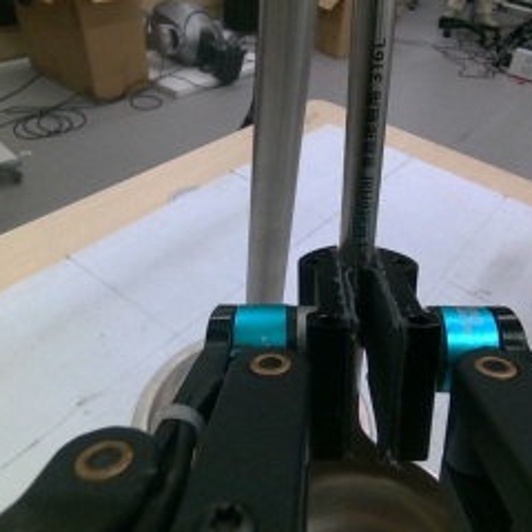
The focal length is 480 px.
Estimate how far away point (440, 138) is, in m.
2.14
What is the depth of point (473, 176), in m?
0.62
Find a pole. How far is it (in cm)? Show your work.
Location: (280, 142)
Endpoints: (253, 149), (299, 153)
Apparent size = √((299 − 253)² + (153 − 149)²) = 46 px
Physical size ≈ 1.7 cm
Depth = focal length × physical size / apparent size = 480 × 1.7 / 46 = 17.7 cm
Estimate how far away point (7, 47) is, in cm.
223.7
